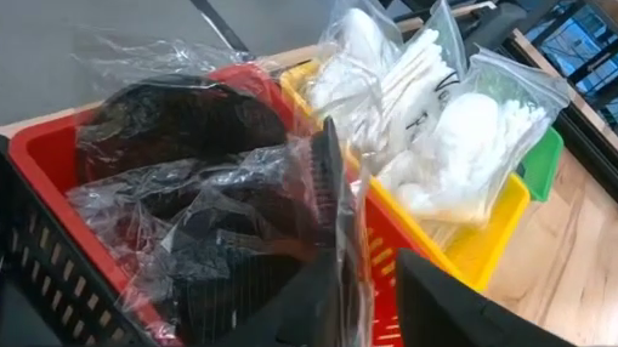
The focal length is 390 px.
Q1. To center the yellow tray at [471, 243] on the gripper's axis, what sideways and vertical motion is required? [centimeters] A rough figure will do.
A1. To center the yellow tray at [471, 243] on the tool axis, the gripper moves 7 cm right and 5 cm down.

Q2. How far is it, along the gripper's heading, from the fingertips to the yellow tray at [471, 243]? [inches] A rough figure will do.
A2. Approximately 5 in.

